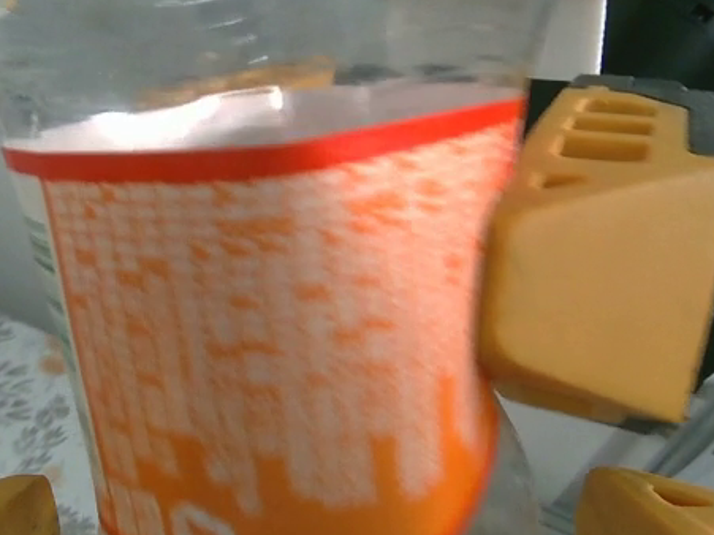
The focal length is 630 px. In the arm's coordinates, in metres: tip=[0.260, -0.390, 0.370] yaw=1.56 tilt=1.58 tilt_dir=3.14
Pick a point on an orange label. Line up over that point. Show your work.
Orange label: pixel (269, 303)
Where the gripper would land: (316, 503)
Offset right in the image ≈ -0.024 m
Offset up in the image ≈ -0.028 m, ignoring height (the point only appears above the landing spot because of the viewpoint)
Image right, in the arm's axes = (cos(yaw), sin(yaw)) = (cos(1.56), sin(1.56)) = (0.011, 1.000)
Image up, in the arm's axes = (-sin(yaw), cos(yaw)) = (-1.000, 0.011)
Move = offset right × image right + offset up × image up = -0.024 × (0.011, 1.000) + (-0.028) × (-1.000, 0.011) = (0.028, -0.024) m
Goal = tip + move = (0.260, -0.390) + (0.028, -0.024) = (0.288, -0.414) m
Length of the move = √(0.028² + (-0.024)²) = 0.037 m
Lined up already (within 0.02 m)? 0.037 ≥ 0.02, so no
